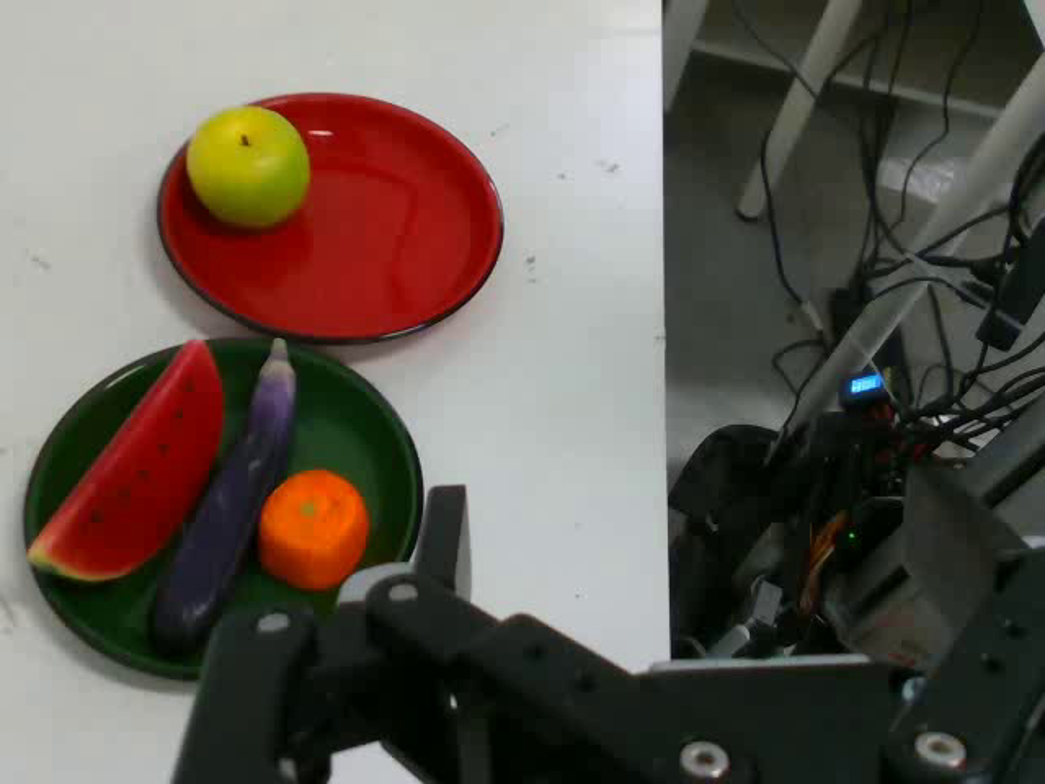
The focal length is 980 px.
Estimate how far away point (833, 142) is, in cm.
185.9
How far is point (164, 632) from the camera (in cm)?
52.9
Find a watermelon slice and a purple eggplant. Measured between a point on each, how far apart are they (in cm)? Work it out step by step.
Watermelon slice: at (133, 498), depth ≈ 55.0 cm
Purple eggplant: at (193, 592), depth ≈ 53.7 cm
Offset in the image plane ≈ 6.2 cm
Depth offset = 55.0 − 53.7 = 1.3 cm
Distance = √(offset in the image plane² + depth offset²) = √(6.2² + 1.3²) = 6.3 cm
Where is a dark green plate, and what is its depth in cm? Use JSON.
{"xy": [350, 433], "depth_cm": 64.0}
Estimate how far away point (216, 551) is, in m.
0.55
